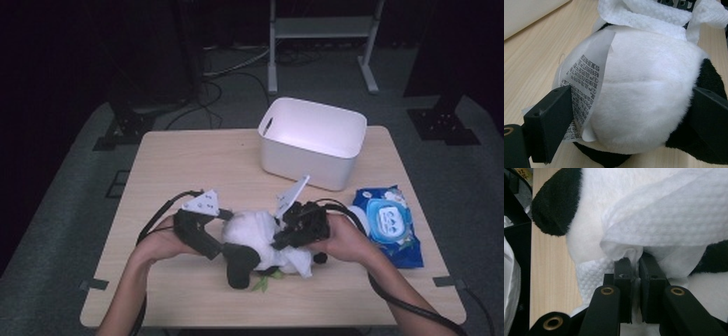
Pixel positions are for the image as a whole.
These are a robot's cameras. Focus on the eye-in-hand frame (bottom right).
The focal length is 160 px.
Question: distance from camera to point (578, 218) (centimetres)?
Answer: 10.6cm

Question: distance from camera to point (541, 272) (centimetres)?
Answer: 21.3cm

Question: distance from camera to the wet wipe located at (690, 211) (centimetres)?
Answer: 7.4cm

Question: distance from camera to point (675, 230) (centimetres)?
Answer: 7.9cm

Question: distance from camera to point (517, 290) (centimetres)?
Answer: 29.3cm

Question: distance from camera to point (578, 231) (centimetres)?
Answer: 10.7cm

